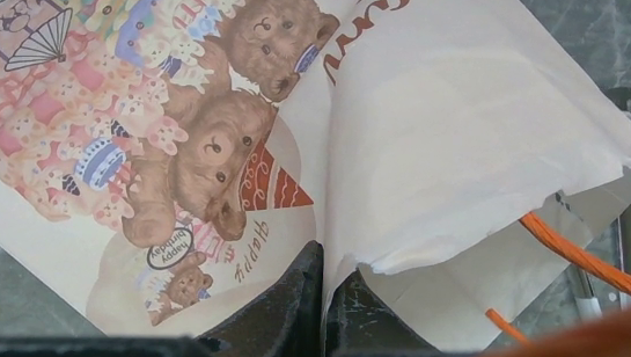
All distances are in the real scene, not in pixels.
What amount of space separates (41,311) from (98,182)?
9.5 cm

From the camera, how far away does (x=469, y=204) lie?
0.143 m

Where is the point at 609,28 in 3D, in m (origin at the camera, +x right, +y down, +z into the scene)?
(0.240, -0.122, 0.393)

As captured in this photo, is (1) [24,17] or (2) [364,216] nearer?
(2) [364,216]

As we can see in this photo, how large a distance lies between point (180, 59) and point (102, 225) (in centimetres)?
10.4

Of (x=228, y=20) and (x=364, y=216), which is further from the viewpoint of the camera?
(x=228, y=20)

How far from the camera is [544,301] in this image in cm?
36.5

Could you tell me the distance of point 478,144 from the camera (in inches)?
6.00

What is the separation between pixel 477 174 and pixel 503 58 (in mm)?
44

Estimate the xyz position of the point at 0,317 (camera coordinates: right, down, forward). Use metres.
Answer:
(-0.190, 0.084, 0.311)

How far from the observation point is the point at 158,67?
298 mm

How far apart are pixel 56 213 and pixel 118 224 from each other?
40mm

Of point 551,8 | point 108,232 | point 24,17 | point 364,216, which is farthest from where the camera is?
point 551,8

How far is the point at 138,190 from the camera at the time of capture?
286 mm

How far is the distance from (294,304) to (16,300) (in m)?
0.284

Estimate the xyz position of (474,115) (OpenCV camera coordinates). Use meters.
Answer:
(0.051, -0.020, 0.156)

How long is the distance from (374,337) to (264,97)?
8.81 inches

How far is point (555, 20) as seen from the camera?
385 millimetres

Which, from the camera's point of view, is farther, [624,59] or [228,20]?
[624,59]

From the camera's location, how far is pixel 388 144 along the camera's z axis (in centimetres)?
15.3

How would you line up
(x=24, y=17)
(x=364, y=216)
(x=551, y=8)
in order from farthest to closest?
(x=551, y=8), (x=24, y=17), (x=364, y=216)

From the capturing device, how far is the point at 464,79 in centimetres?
16.2

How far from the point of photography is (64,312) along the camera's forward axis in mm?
316
